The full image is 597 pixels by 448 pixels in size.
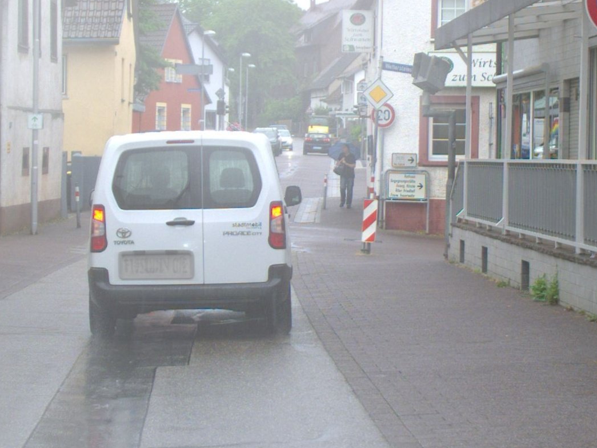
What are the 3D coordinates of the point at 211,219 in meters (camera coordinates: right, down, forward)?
(-0.73, -0.03, 16.36)

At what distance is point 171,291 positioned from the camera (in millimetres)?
16433

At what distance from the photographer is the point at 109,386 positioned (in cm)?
1627

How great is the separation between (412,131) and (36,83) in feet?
33.8

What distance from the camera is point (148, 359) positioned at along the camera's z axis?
53.6 feet

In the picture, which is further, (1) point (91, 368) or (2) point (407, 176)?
(2) point (407, 176)

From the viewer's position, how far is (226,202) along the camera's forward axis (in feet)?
53.7

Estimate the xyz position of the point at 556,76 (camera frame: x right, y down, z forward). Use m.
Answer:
(3.80, -2.16, 29.04)

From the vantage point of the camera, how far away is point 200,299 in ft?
53.5

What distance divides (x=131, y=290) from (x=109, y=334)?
1.35 feet

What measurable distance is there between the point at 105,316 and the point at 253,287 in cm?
127

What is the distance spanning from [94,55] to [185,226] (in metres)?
37.7

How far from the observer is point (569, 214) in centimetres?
2093

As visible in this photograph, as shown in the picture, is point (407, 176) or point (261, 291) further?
point (407, 176)

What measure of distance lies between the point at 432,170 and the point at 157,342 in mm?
29309

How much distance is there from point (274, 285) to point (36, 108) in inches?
903

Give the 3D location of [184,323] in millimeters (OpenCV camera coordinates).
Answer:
(-960, 833, 16416)

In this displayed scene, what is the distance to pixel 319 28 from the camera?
3486 cm

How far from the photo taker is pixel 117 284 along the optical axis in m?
16.3

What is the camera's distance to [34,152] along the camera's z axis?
38.8 metres
